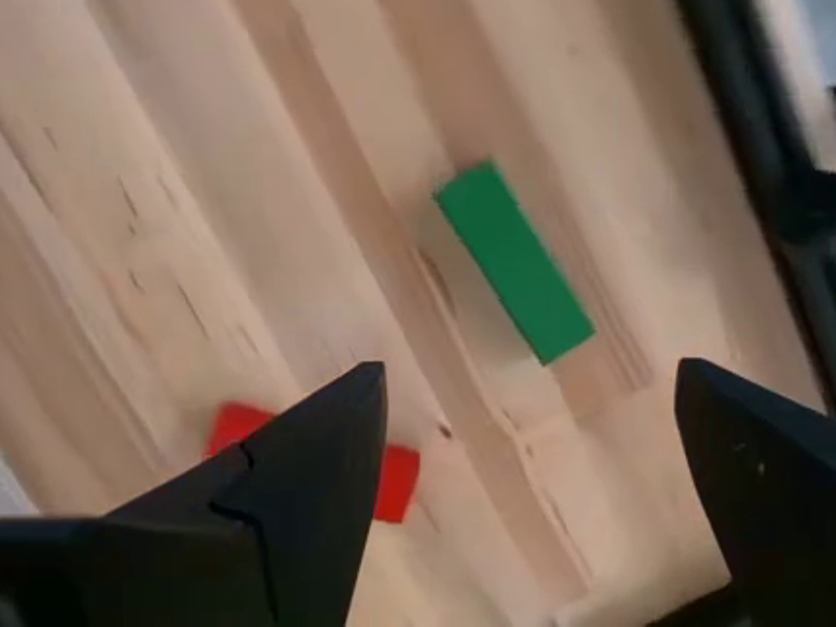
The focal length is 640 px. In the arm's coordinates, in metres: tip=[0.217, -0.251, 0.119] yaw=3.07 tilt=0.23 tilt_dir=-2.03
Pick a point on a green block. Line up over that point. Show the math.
Green block: pixel (514, 262)
Where the gripper would land: (476, 275)
Error right in the image ≈ 0.013 m
Error up in the image ≈ 0.007 m
Image right, in the arm's axes = (cos(yaw), sin(yaw)) = (cos(3.07), sin(3.07)) = (-0.997, 0.072)
Image up, in the arm's axes = (-sin(yaw), cos(yaw)) = (-0.072, -0.997)
Move = error right * image right + error up * image up = 0.013 * (-0.997, 0.072) + 0.007 * (-0.072, -0.997) = (-0.013, -0.006) m
Goal = tip + move = (0.217, -0.251) + (-0.013, -0.006) = (0.204, -0.257) m
Length of the move = sqrt((-0.013)^2 + (-0.006)^2) = 0.014 m
Already lined up (within 0.02 m)? 0.014 < 0.02, so yes
